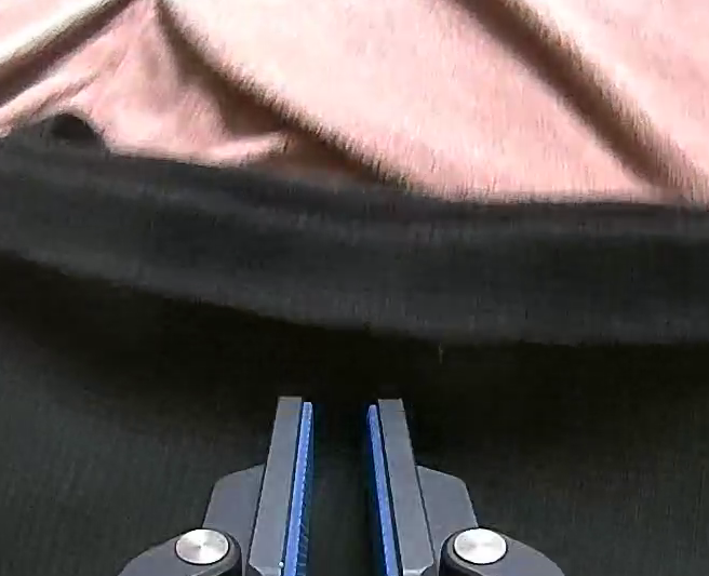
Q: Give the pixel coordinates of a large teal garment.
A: I don't see a large teal garment.
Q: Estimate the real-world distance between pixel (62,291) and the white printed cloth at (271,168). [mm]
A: I don't see a white printed cloth.
